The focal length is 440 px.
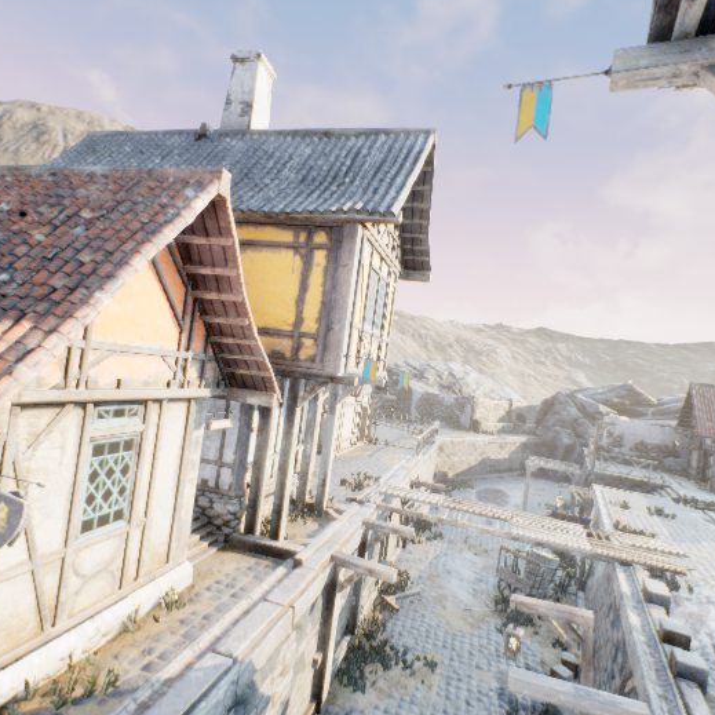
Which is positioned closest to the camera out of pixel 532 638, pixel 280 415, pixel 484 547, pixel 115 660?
pixel 115 660

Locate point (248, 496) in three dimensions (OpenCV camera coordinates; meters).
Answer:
(-2.35, 3.03, 9.73)

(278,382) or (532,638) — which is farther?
(532,638)

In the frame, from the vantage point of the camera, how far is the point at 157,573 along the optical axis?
7.14 metres

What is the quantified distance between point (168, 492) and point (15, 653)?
2.58 metres

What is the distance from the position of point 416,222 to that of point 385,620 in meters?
11.4

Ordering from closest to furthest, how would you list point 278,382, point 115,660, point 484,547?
point 115,660
point 278,382
point 484,547

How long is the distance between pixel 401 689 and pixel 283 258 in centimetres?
1033

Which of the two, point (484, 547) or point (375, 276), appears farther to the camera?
point (484, 547)

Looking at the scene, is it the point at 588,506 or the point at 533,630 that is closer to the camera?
the point at 533,630

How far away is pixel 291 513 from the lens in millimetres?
11522

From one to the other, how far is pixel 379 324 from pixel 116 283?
7473 millimetres

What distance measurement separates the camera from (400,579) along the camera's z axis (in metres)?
15.6

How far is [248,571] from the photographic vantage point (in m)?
8.55

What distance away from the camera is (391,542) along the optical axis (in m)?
17.0

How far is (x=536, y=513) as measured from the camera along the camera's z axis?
27.0 metres

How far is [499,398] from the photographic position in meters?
50.2

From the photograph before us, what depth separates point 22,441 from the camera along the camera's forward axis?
4907 mm

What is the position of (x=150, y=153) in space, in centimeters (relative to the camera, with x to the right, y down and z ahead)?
(-541, -538, 1195)

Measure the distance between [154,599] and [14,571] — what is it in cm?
257

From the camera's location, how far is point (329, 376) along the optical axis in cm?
940

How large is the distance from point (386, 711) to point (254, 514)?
5263mm

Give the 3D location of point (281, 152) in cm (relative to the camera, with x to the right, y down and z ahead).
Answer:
(-182, -503, 1093)
